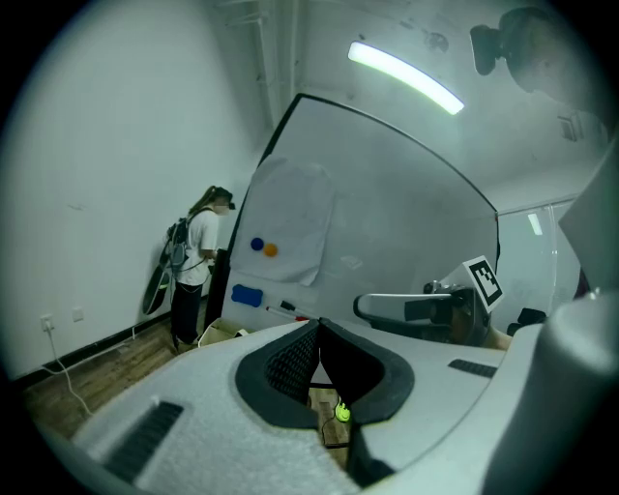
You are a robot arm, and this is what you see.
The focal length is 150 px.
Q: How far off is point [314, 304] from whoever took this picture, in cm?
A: 34.1 cm
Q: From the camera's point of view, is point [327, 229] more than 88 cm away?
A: no
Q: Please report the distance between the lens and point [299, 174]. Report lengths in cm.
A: 34.2 cm
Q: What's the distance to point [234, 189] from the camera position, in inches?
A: 86.3 in
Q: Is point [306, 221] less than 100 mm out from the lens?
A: no
